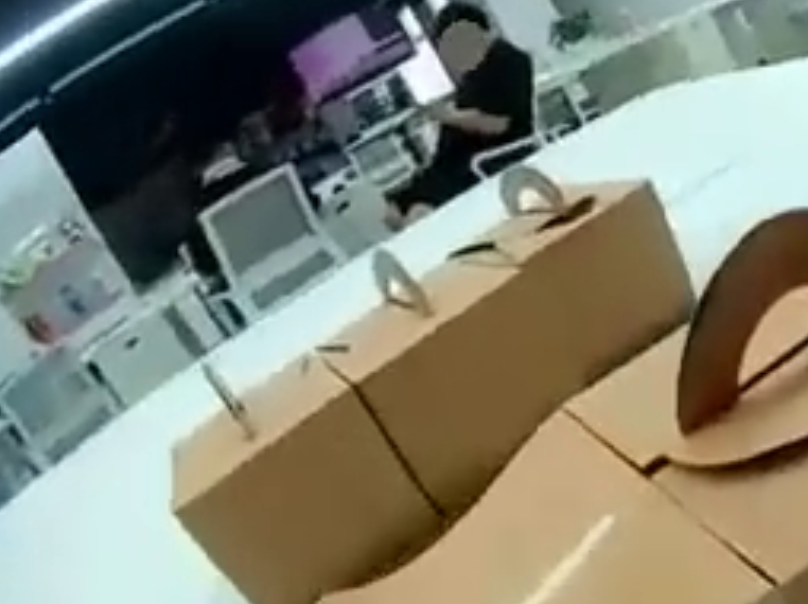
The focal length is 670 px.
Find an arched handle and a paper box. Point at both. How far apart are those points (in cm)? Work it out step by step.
Arched handle: pixel (806, 249), depth ≈ 13.3 cm
Paper box: pixel (297, 494), depth ≈ 28.6 cm
Offset in the image plane ≈ 16.4 cm
Depth offset = 28.6 - 13.3 = 15.3 cm
Straight-line distance = √(offset in the image plane² + depth offset²) = √(16.4² + 15.3²) = 22.4 cm
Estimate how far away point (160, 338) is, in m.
2.925
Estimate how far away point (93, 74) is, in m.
4.102
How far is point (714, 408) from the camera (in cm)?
14.2
